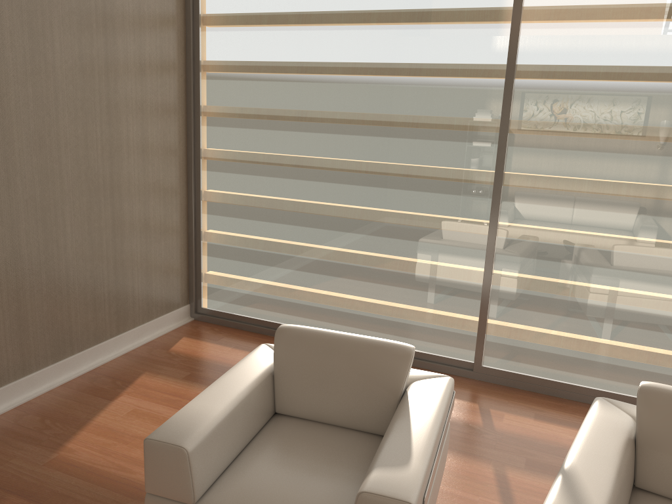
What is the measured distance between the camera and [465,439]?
3.01 meters

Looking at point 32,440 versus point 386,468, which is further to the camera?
point 32,440

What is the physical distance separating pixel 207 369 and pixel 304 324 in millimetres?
796

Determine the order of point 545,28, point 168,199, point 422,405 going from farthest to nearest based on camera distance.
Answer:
point 168,199
point 545,28
point 422,405

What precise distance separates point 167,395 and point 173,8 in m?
2.53

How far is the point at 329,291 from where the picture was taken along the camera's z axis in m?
4.03

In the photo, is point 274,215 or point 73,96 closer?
point 73,96

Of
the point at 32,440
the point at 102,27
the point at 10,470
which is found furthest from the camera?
the point at 102,27

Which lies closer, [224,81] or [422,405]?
[422,405]

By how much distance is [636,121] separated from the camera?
3.08 meters

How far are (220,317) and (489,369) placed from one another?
2022 mm

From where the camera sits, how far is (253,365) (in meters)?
2.41

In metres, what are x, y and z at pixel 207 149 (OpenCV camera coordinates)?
(-0.93, -0.74, 4.20)

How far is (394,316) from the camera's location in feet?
12.7

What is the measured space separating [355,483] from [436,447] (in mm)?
300

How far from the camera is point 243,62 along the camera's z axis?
12.9ft

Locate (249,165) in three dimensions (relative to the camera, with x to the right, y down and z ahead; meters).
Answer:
(-0.61, -0.61, 4.09)

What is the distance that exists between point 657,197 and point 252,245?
2.58 m

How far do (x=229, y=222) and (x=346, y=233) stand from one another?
0.92 metres

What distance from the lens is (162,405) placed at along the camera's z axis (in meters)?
3.21

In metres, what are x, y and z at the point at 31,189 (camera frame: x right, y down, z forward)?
(-1.61, -0.33, 3.08)

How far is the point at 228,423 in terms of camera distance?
6.68 ft

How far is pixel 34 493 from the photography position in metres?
2.44
